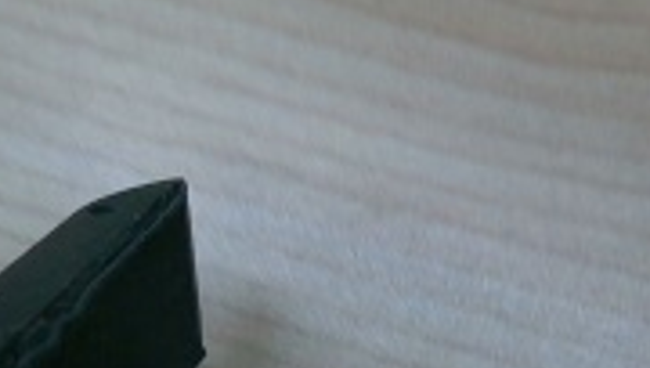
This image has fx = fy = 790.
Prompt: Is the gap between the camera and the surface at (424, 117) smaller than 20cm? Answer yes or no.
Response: yes

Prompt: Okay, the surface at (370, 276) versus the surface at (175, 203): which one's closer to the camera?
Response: surface at (175, 203)

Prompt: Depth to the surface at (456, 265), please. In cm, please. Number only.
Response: 10.8

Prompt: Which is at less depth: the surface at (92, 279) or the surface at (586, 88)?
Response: surface at (92, 279)

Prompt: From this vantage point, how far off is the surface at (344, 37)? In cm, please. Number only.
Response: 12.4

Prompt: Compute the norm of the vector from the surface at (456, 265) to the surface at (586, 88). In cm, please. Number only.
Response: 3.4

